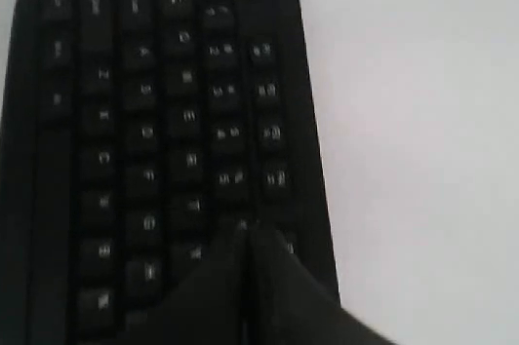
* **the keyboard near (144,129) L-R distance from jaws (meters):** 0.042 to the left
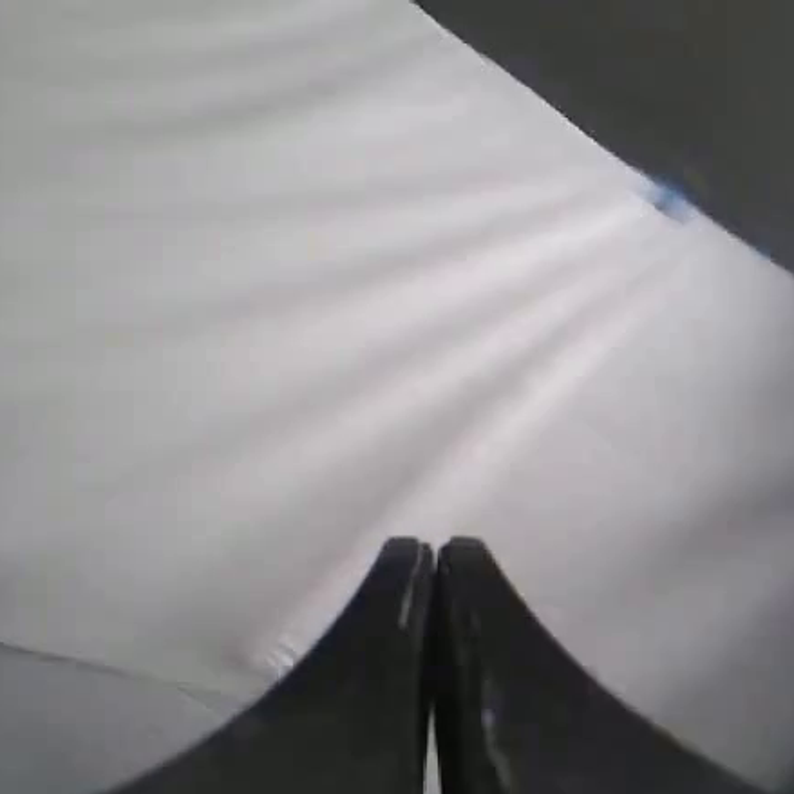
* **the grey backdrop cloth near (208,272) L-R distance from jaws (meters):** 0.124 to the left
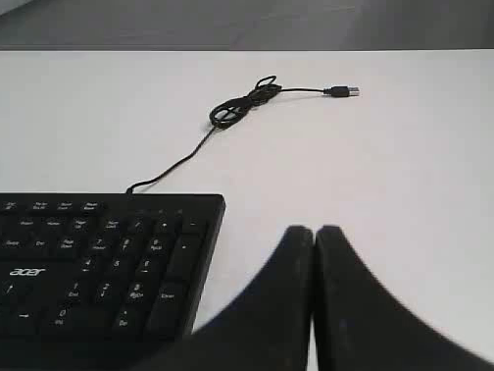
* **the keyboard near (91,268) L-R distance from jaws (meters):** 0.135 to the left
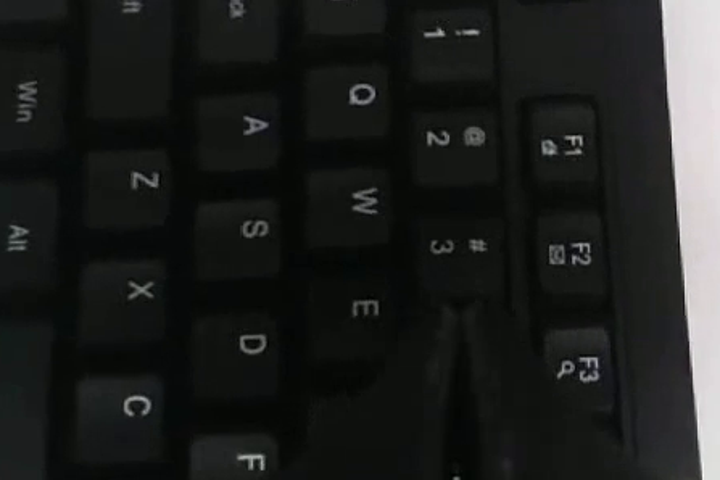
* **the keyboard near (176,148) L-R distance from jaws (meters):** 0.049 to the left
